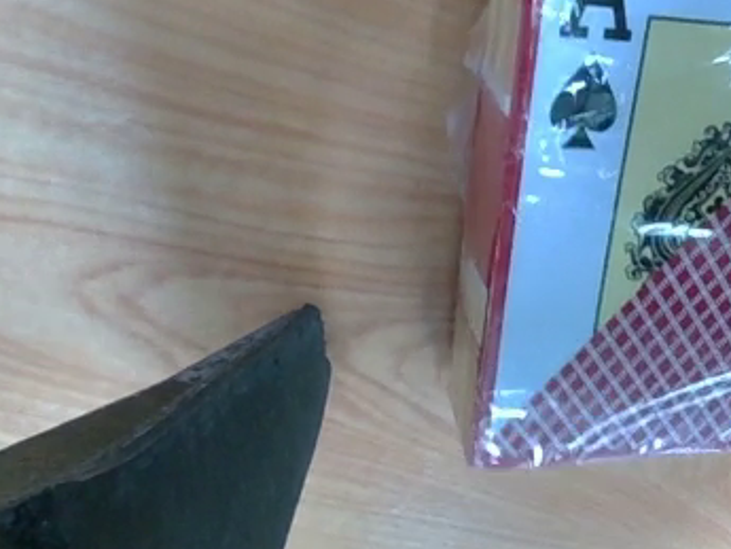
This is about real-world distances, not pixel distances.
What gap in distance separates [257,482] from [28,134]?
0.199 ft

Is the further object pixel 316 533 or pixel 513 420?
pixel 316 533

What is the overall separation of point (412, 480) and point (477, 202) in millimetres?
64

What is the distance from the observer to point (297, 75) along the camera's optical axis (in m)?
0.14

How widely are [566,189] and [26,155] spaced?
0.08 meters

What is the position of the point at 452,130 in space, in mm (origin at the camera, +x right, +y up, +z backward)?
(13, 22, -142)

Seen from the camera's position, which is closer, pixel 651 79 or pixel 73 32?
pixel 651 79

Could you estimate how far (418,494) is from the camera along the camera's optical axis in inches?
7.01

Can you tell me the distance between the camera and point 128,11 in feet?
0.44

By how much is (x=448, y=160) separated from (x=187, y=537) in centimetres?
6.8

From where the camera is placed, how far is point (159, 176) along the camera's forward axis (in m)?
0.15

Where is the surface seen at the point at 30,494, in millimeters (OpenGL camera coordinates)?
(-26, -18, -83)

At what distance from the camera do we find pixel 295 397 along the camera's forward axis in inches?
5.45

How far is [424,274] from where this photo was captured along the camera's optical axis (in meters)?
0.15

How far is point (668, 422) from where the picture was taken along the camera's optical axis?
0.459ft

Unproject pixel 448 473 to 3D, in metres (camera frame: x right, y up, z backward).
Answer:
(0.016, -0.037, -0.175)

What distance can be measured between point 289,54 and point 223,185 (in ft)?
0.08

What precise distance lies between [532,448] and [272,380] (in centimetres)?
4.2

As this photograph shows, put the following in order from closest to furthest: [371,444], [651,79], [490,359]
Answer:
[651,79], [490,359], [371,444]

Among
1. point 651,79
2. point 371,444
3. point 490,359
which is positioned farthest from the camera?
point 371,444

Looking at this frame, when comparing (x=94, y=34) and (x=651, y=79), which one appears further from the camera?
(x=94, y=34)

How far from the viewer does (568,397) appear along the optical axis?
13.8 cm

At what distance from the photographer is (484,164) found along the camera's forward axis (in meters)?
0.13
